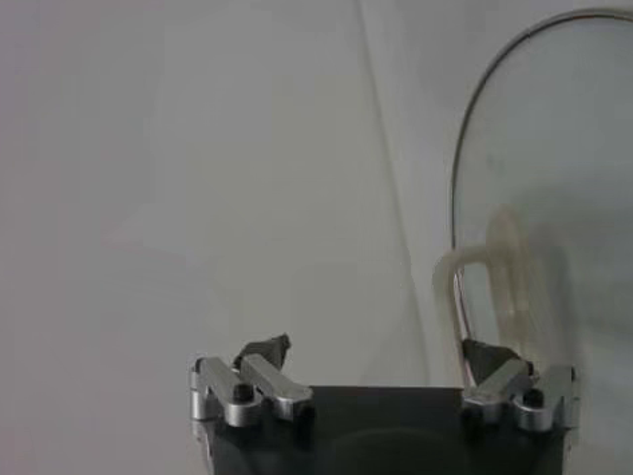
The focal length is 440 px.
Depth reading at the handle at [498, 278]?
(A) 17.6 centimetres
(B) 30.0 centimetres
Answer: B
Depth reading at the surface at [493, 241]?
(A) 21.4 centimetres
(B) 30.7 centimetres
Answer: B
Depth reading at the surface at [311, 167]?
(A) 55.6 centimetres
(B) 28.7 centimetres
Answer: A
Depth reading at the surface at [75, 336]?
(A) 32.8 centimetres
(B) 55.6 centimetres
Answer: B
